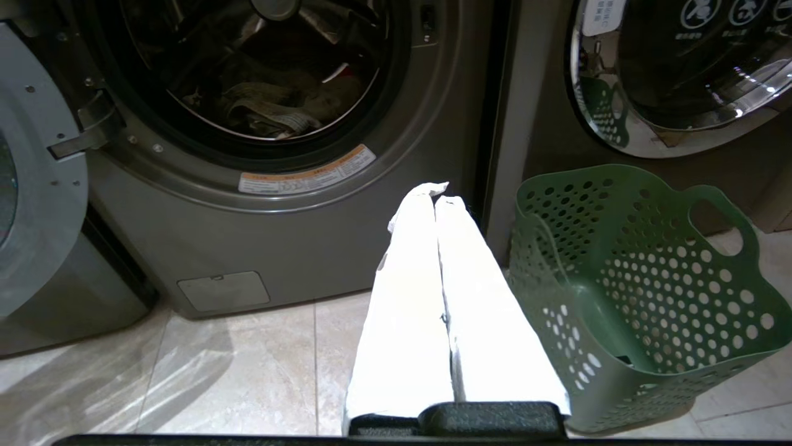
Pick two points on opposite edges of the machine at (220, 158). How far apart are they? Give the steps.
Physical span ≈ 64.3 cm
Edges: (54, 158), (476, 158)
Span in the image = 476 - 54 = 422 px
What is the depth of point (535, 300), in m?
0.677
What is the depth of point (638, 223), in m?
0.761
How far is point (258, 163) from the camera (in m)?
0.688
